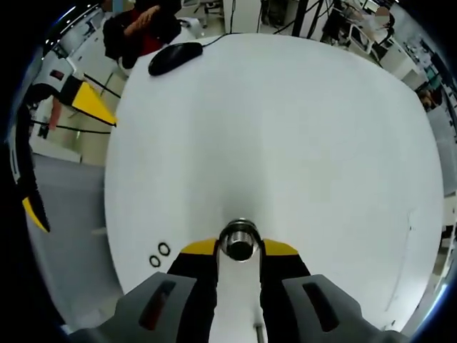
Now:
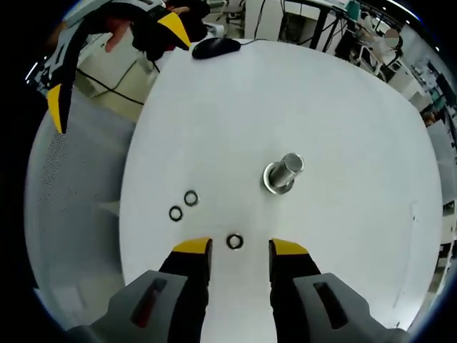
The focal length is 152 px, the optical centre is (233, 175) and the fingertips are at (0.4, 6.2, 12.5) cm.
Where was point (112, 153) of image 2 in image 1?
[89, 192]
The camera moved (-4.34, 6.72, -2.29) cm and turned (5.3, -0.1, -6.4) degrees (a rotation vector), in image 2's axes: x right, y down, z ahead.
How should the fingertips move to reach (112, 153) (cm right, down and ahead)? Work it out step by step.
Same point in image 1: (89, 192)
Lens distortion: too large to triangulate
Depth by eye ≈ 17.8 cm
Right of the camera ≈ -18.8 cm
Down from the camera ≈ -3.4 cm
From the fingertips = (right, down, depth) − fingertips = (-18.8, -3.4, 17.8) − (0.4, 6.2, 12.5) = (-19.2, -9.6, 5.3) cm
Would the fingertips close on that exact spot? no
